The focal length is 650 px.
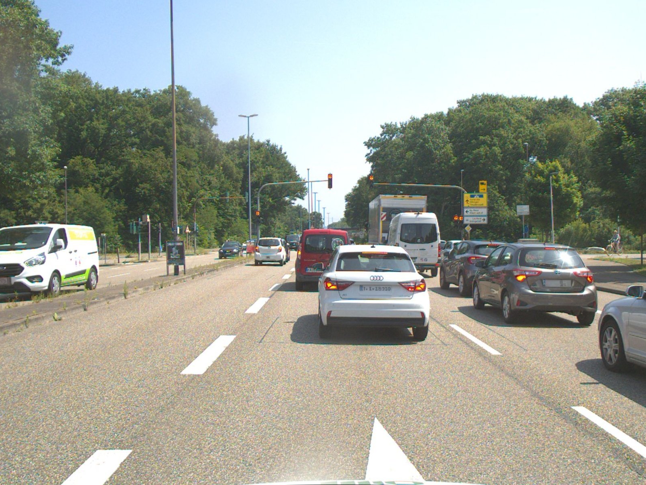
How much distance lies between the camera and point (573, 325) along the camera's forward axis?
12.0 metres

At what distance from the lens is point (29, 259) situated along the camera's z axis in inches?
692

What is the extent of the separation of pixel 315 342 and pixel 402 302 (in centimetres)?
142

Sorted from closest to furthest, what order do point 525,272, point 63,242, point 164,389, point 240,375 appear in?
point 164,389 → point 240,375 → point 525,272 → point 63,242

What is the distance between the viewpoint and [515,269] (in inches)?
492

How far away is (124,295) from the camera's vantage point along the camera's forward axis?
1576cm

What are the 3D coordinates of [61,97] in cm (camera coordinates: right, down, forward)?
(-1707, -905, 4295)

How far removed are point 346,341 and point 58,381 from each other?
4.24 m

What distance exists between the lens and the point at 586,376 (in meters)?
7.40

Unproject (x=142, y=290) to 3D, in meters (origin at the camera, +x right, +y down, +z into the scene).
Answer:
(-4.75, 1.21, 17.30)

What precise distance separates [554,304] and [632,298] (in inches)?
171

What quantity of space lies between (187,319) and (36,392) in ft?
19.0

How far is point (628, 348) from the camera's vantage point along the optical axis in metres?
7.61

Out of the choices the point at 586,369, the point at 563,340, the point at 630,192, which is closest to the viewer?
the point at 586,369

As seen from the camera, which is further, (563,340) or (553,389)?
(563,340)

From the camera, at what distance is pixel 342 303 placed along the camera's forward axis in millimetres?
9620

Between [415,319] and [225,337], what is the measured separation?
9.64 ft

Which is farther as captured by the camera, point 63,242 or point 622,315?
point 63,242

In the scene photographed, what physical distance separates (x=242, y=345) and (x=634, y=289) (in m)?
5.20

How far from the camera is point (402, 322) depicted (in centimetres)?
957

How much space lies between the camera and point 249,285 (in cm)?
2118

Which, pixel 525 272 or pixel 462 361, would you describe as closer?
pixel 462 361

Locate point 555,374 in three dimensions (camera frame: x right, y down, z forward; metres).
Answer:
(2.69, 1.46, 7.48)
